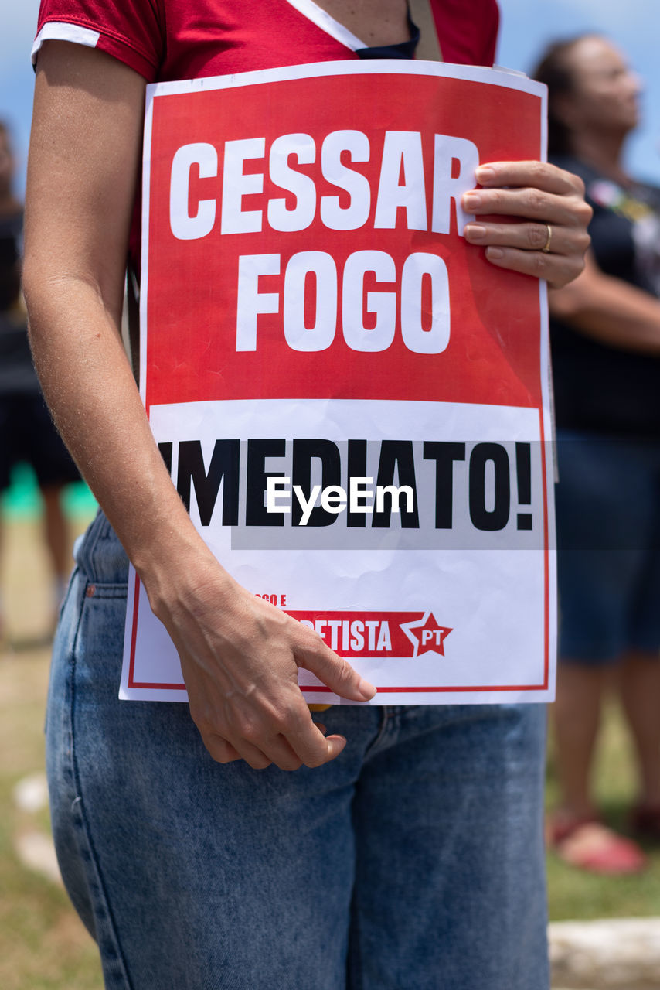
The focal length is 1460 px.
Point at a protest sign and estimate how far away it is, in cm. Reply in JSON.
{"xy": [353, 372], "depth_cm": 106.3}
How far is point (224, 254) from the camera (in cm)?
107.0
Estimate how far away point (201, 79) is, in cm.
108.3
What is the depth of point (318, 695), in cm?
105.3
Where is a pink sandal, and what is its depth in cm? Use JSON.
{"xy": [593, 847], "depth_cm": 234.0}
